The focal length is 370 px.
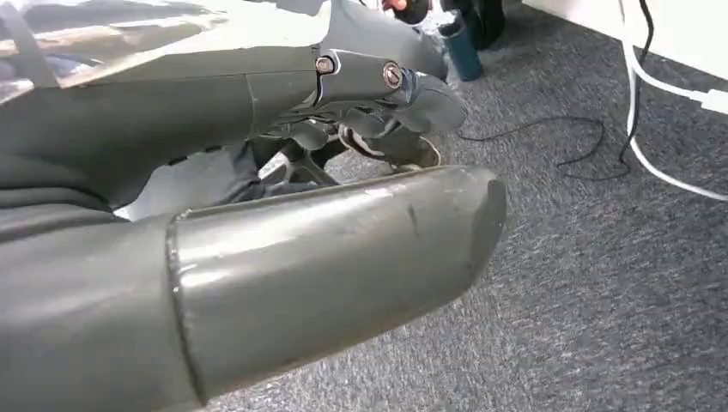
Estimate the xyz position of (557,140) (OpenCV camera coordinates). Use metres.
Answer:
(0.431, -0.168, 0.862)

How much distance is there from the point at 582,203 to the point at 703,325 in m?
0.282

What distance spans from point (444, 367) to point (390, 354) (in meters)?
0.122

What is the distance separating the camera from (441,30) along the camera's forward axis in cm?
106.6

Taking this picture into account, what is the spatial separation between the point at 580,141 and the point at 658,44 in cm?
31.0

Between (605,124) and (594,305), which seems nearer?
(594,305)

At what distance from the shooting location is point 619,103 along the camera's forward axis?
0.835m

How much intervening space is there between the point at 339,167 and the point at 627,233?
0.794 metres

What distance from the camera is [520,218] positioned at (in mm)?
801

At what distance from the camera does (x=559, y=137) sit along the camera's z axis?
0.864 meters

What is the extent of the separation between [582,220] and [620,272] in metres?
0.125

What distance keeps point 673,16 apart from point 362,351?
1.080 meters

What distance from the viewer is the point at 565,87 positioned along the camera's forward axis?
934 millimetres

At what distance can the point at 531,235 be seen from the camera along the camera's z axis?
2.516 feet

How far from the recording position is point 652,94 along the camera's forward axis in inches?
31.55

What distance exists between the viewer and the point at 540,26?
3.598 ft

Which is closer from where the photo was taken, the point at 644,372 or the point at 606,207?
the point at 644,372

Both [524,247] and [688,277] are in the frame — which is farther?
[524,247]

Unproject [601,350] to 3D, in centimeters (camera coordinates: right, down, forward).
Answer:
(37.3, 22.7, 59.9)

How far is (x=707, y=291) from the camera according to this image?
57.4 centimetres

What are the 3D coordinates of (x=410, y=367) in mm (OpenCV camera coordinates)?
(75, 313, 740)
